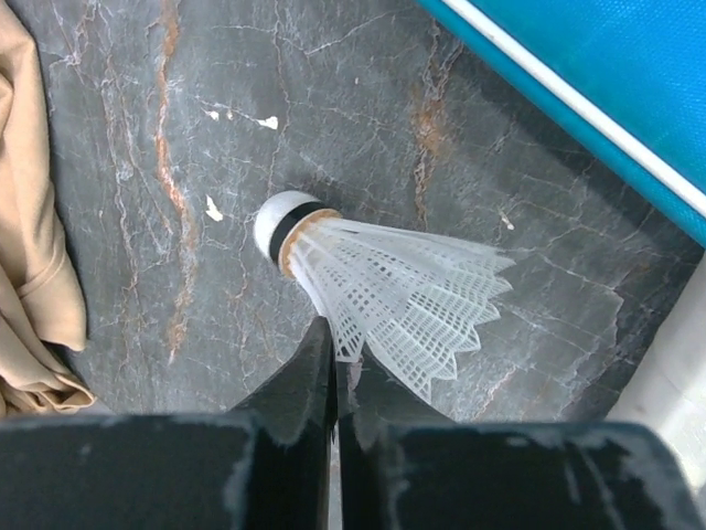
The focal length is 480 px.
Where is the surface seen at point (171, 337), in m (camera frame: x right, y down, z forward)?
(-0.092, 0.036, 0.238)

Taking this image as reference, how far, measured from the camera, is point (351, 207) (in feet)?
0.539

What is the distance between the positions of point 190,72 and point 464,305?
0.412ft

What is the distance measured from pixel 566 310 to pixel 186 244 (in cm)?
15.1

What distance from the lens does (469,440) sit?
0.108 feet

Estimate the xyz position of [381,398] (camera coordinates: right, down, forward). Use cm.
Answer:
(0.5, 2.3, 8.4)

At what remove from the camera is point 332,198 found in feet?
0.544

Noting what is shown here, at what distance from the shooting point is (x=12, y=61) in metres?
0.193

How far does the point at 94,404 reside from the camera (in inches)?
11.89

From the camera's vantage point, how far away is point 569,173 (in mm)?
132

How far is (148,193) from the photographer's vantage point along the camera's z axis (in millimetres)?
203

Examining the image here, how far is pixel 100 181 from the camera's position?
0.212 meters

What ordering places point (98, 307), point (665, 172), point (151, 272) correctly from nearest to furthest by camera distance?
point (665, 172) < point (151, 272) < point (98, 307)

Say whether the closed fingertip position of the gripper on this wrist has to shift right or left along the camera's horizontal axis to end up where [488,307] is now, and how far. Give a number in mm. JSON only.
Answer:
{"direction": "right", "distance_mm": 50}

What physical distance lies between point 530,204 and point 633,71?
0.178 feet

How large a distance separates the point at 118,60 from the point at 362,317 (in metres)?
0.137

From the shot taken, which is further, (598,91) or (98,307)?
(98,307)

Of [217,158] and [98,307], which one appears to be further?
[98,307]

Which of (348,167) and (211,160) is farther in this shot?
(211,160)

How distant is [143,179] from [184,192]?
0.073ft

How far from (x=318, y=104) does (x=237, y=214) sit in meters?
0.057

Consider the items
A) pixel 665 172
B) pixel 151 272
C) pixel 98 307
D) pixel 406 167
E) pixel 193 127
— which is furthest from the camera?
pixel 98 307

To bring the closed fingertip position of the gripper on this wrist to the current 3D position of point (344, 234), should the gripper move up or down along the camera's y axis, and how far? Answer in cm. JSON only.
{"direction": "up", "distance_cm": 2.9}

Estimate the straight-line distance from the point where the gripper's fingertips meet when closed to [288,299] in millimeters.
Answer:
50

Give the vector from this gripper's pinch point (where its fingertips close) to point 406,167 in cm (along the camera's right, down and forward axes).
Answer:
(2.2, -5.0, 0.1)

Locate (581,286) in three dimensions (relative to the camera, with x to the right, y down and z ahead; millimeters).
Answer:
(68, 6, 143)

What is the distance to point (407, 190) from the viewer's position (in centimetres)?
15.3
